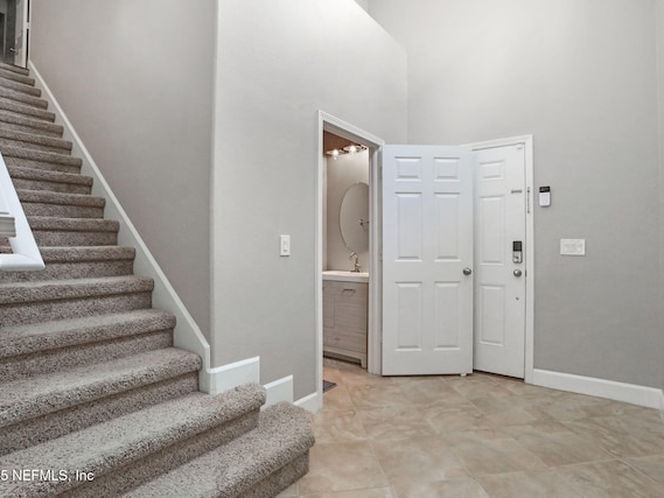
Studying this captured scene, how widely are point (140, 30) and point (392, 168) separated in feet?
6.76

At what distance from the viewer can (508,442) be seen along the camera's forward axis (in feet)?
7.05

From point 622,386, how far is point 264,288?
268 cm

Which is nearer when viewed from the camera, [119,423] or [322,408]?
[119,423]

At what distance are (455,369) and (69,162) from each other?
136 inches

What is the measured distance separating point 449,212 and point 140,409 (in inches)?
105

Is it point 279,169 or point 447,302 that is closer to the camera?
point 279,169

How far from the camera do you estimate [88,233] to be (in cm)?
246

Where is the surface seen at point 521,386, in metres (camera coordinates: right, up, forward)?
(1.51, -1.10, 3.03)

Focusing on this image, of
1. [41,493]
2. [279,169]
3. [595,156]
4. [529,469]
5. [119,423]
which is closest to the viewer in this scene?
[41,493]

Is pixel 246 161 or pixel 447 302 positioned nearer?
pixel 246 161

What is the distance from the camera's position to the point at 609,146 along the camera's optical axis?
2811 mm

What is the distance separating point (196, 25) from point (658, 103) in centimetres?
304

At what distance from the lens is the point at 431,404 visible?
2.70 m

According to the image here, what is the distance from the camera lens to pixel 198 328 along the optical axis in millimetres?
2024

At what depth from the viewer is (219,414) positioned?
1716mm

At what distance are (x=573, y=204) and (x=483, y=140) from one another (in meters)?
0.91

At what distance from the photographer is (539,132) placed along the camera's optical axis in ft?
10.1

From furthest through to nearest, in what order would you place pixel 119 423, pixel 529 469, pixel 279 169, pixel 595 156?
pixel 595 156 > pixel 279 169 > pixel 529 469 > pixel 119 423

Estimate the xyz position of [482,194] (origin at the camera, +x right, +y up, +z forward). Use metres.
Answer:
(1.32, 0.48, 3.35)

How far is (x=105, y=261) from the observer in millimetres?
2336

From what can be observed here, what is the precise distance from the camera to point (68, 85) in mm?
3141

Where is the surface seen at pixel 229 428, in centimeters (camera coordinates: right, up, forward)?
(-47, -83, 178)
